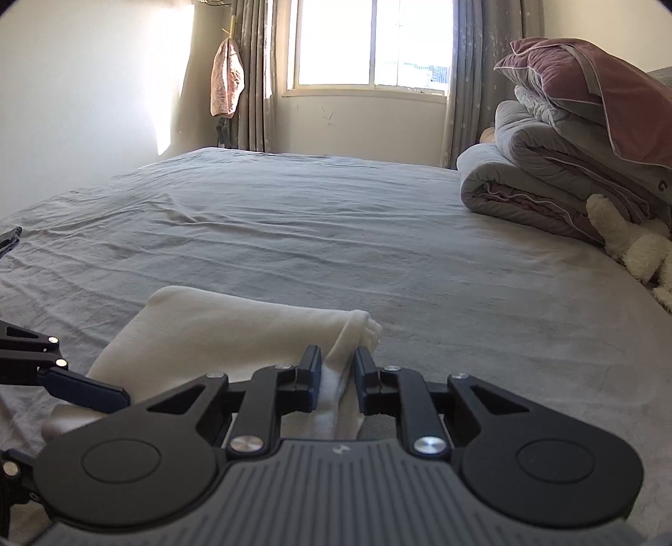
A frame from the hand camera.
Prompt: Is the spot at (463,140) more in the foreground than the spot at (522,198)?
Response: no

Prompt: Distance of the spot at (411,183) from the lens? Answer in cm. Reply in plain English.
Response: Its depth is about 91.2cm.

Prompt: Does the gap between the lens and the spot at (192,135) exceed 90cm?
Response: yes

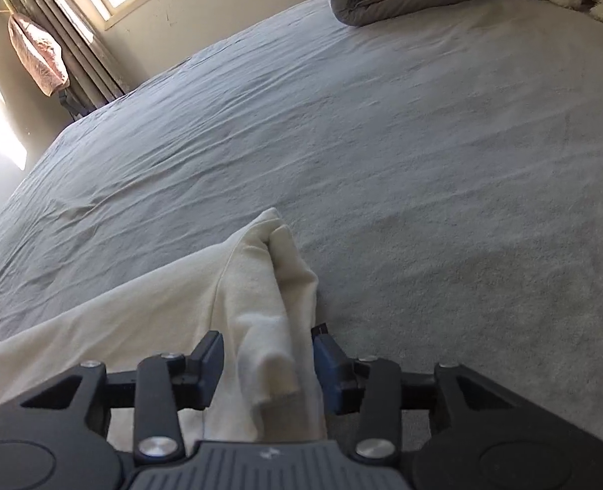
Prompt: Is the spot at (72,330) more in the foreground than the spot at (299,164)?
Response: yes

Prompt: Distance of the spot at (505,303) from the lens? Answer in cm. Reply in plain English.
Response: Its depth is about 16.0cm.

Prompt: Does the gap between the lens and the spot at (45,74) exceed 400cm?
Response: no

